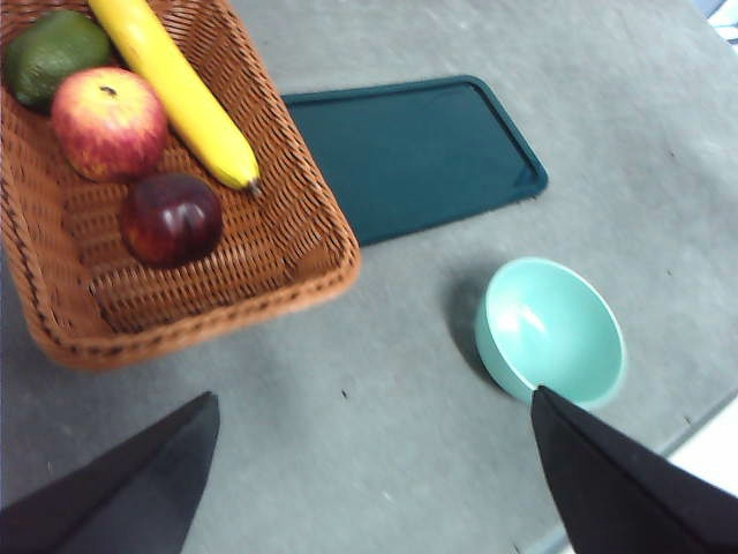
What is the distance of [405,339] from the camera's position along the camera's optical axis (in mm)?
412

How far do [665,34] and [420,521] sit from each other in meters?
0.844

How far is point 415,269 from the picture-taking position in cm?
44.8

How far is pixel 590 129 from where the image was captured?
0.634 m

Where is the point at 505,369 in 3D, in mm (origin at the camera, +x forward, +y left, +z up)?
(387, -94, -68)

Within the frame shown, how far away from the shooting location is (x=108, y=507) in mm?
80

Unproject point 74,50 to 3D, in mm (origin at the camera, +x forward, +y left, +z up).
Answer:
(358, 207, 155)

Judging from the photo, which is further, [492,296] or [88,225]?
[492,296]

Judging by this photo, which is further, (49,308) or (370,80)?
(370,80)

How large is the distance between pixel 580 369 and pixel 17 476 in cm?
39.0

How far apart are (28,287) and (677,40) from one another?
3.087 feet

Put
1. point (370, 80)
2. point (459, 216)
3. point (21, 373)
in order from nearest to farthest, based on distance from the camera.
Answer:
point (21, 373) < point (459, 216) < point (370, 80)

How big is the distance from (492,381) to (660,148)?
1.431 ft

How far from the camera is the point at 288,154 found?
0.386m

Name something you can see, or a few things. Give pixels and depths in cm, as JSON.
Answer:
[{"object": "dark purple plum", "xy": [171, 218], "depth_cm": 31.9}, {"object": "brown wicker basket", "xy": [294, 247], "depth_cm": 39.0}, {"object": "yellow banana", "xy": [177, 88], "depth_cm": 38.3}, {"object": "red-orange peach-like fruit", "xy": [110, 121], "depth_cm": 32.7}, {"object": "green fruit", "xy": [52, 52], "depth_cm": 35.1}]

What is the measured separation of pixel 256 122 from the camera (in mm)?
404

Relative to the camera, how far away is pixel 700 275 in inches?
22.63

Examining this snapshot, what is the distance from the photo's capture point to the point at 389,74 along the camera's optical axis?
1.819 feet
